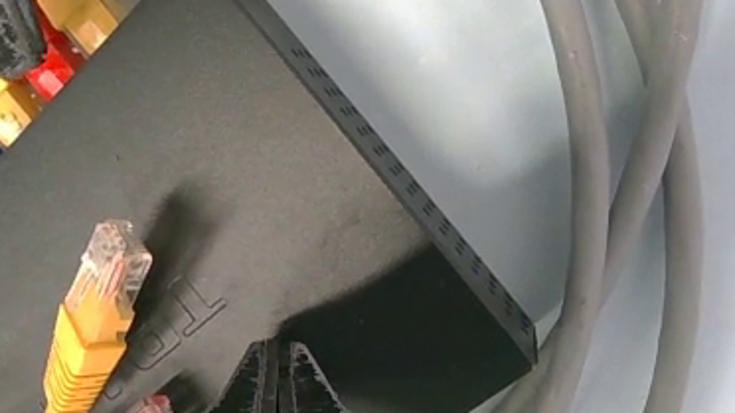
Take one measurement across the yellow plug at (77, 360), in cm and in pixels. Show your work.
Physical size ≈ 1.4 cm
Edges: (49, 351), (111, 371)
Size in pixels = sqrt((111 - 49)^2 + (371 - 351)^2) = 65 px
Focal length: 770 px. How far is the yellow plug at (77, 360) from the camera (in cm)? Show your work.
Distance = focal length * physical size / size in pixels = 770 * 1.4 / 65 = 16.6 cm
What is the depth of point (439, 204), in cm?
18.4
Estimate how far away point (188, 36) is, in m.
0.163
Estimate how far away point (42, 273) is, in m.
0.185
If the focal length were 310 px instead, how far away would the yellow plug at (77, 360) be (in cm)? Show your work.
Distance = focal length * physical size / size in pixels = 310 * 1.4 / 65 = 6.7 cm
